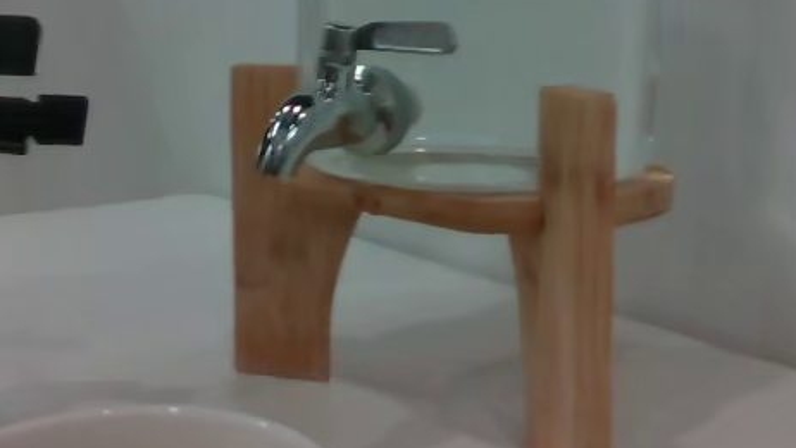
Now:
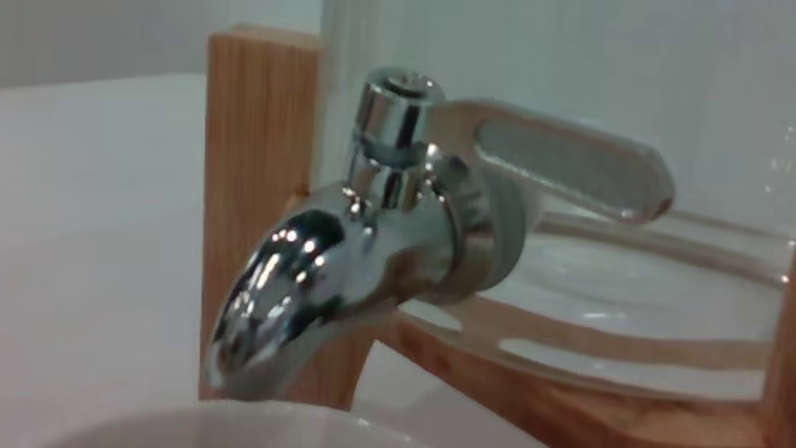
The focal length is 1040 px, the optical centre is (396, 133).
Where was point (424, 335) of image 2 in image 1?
[366, 189]
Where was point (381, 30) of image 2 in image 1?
[328, 15]
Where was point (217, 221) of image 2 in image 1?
[239, 171]
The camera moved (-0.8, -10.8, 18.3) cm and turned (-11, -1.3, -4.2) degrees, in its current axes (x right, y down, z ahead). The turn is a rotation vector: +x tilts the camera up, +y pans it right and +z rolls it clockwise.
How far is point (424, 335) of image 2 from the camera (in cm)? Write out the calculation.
In image 1: (366, 189)
Lens distortion: small
Without the rotation = (366, 189) rotated by (11, 1.3, 4.2) degrees = (393, -13)
Shift in y = -13 - 335 = -348 px
Pixels from centre = -13 - 133 = -146 px
Depth = (focal length × move down - pixels from centre × move ahead) / shift = (1040 × (-10.8) - (-146) × 18.3) / (-348) = (-11232 - (-2671.8)) / (-348) = -8560.2 / (-348) = 24.6 cm
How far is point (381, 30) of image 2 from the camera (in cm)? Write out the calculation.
In image 1: (328, 15)
Lens distortion: small
Without the rotation = (328, 15) rotated by (11, 1.3, 4.2) degrees = (366, -198)
Shift in y = -198 - 30 = -228 px
Pixels from centre = -198 - 133 = -331 px
Depth = (focal length × move down - pixels from centre × move ahead) / shift = (1040 × (-10.8) - (-331) × 18.3) / (-228) = (-11232 - (-6057.3)) / (-228) = -5174.7 / (-228) = 22.7 cm
